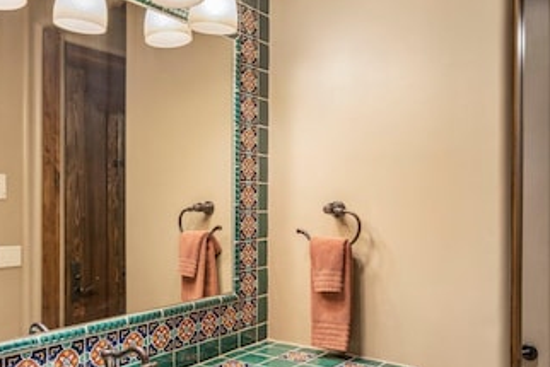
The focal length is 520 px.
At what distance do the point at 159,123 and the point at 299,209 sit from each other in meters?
0.55

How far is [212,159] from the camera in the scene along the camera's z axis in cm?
167

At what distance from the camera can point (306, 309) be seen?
1728 millimetres

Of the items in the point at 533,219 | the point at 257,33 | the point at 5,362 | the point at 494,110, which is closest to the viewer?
the point at 5,362

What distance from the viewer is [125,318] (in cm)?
131

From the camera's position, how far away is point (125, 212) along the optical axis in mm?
1391

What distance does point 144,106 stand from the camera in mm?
1473

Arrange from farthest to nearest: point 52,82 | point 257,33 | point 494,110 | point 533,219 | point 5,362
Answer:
1. point 533,219
2. point 257,33
3. point 494,110
4. point 52,82
5. point 5,362

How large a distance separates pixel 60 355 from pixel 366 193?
989 millimetres

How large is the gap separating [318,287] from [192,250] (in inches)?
15.9

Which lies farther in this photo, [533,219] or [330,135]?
[533,219]

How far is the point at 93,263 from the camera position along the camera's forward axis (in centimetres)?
127

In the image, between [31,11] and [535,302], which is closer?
[31,11]

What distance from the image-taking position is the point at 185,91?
1.62 meters

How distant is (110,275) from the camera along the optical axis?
51.5 inches

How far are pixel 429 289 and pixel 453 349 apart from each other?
0.18 metres

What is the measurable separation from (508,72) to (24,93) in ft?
4.00

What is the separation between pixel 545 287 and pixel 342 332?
109 cm

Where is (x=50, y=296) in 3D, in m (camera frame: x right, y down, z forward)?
(-0.51, 0.26, 1.15)

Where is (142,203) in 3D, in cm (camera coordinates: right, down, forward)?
(-37, 6, 144)

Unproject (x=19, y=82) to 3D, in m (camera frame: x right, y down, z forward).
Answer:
(-0.55, -0.21, 1.15)

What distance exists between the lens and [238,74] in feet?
5.73

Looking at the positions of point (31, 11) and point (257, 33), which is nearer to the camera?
point (31, 11)
